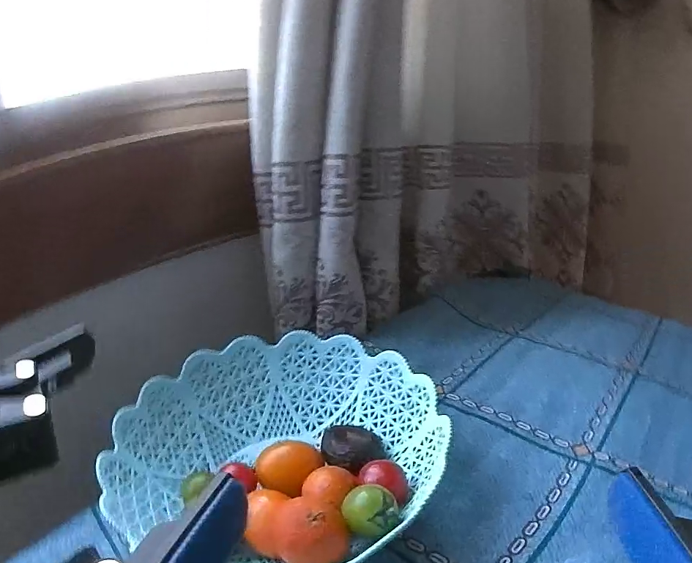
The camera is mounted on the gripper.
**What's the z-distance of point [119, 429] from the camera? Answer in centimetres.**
~26 centimetres.

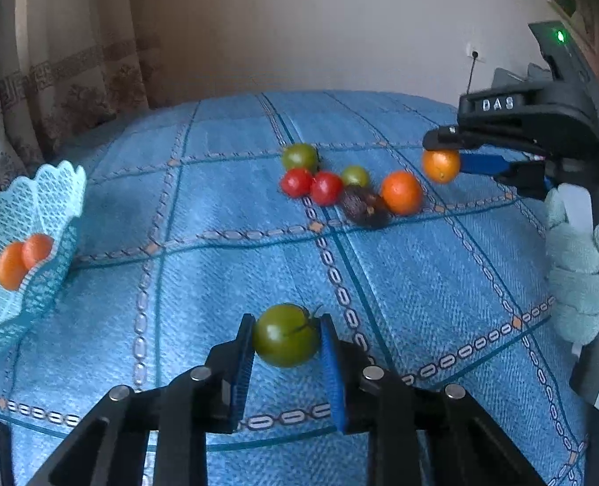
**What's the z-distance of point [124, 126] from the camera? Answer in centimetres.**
~37 centimetres.

